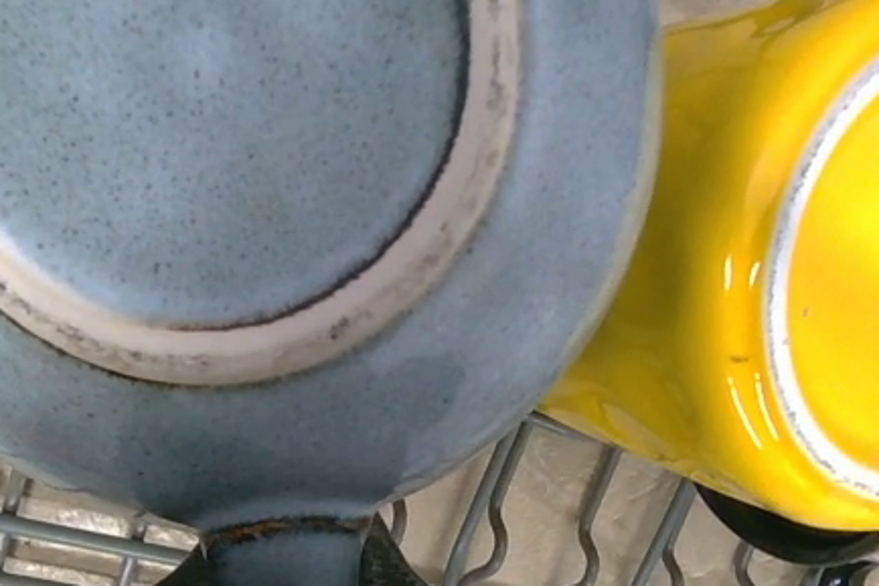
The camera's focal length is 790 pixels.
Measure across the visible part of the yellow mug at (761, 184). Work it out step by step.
Actual span: about 7.4 cm
Opposite edges: (761, 9), (761, 507)
Span in the image = 507 - 9 = 498 px
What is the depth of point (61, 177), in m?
0.078
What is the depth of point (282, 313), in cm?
8.2
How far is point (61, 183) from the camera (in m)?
0.079
